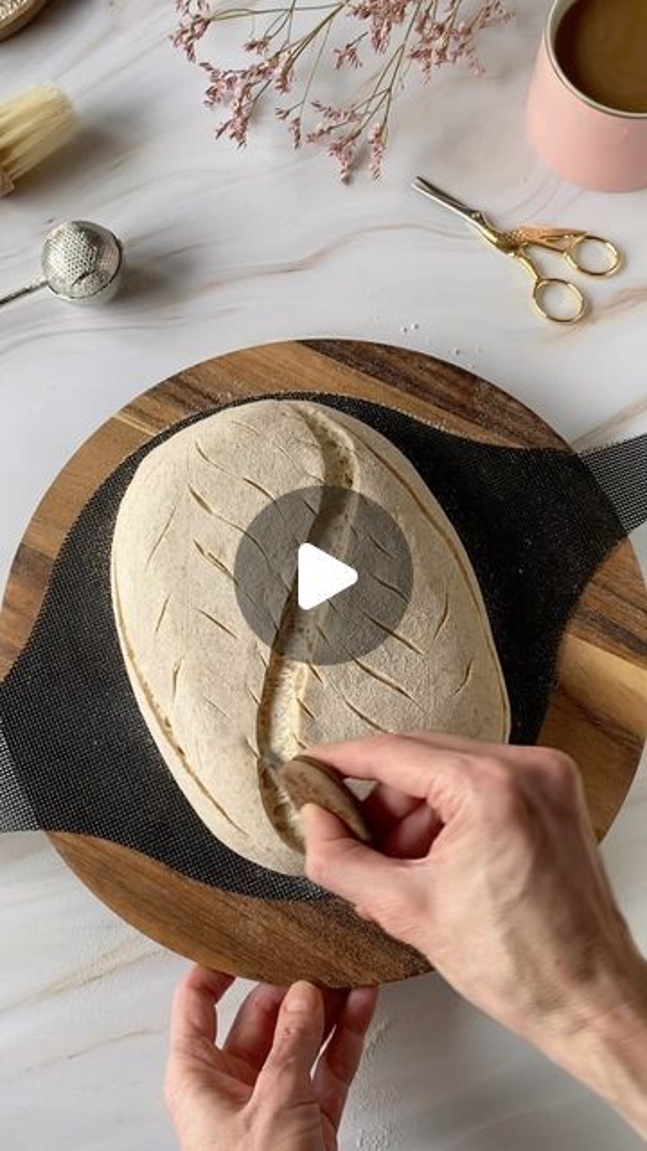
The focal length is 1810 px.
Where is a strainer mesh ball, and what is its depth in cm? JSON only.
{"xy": [79, 259], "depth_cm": 97.1}
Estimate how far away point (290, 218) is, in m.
1.009
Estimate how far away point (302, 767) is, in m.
0.835
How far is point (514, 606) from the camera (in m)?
0.931
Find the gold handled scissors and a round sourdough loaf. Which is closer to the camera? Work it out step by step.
Gold handled scissors: pixel (543, 241), depth ≈ 99.2 cm
Round sourdough loaf: pixel (245, 677), depth ≈ 86.4 cm
Depths: 86.4 < 99.2
Closer: round sourdough loaf
